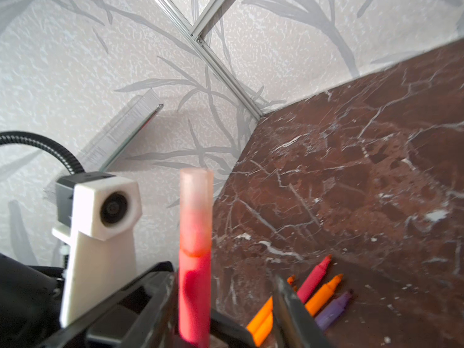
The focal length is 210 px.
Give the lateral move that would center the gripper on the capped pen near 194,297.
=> Left 1.2 cm.
